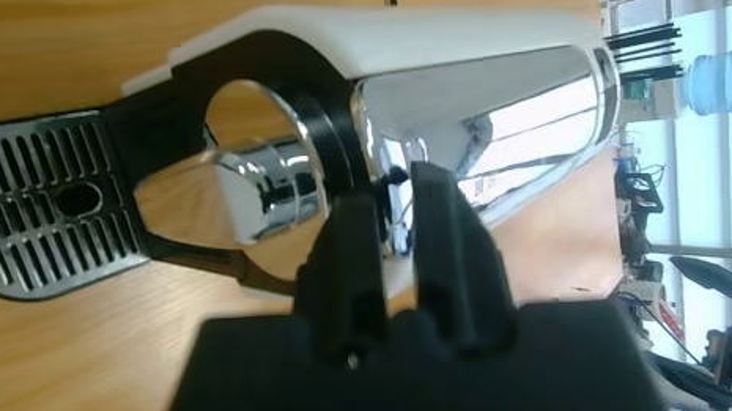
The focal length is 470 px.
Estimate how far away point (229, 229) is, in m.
0.138
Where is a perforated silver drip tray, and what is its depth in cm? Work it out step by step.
Location: (27, 196)
Edges: (4, 123), (64, 292)
Size in the image = sqrt((64 - 4)^2 + (292 - 123)^2) = 179 px
Actual size: about 8.4 cm
Depth = focal length * actual size / size in the image = 470 * 8.4 / 179 = 22.1 cm
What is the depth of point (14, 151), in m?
0.216
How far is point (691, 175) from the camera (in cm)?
279.6
